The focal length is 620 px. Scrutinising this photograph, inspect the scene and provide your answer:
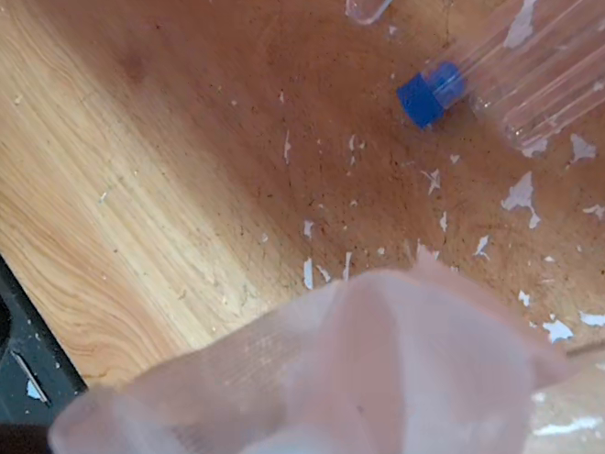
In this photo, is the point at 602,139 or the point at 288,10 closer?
the point at 602,139

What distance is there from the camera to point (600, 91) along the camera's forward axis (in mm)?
182

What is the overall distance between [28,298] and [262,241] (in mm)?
144

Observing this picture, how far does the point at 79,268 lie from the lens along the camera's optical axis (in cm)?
30.8

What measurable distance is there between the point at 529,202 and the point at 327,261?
0.260 feet

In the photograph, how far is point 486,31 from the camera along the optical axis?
0.662 ft

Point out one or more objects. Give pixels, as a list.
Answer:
- tissue [350, 422]

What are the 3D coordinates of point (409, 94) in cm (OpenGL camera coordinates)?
(3.7, 4.3, -20.5)

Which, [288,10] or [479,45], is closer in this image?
[479,45]

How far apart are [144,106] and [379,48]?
117mm

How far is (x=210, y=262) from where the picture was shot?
0.877ft

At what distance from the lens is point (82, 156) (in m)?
0.309

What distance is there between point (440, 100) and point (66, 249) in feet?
0.644

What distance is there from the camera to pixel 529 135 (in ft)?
0.640

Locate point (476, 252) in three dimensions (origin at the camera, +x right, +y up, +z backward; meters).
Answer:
(0.061, -0.008, -0.206)

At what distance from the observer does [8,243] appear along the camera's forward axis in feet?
1.101

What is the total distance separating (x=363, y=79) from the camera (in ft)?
0.756
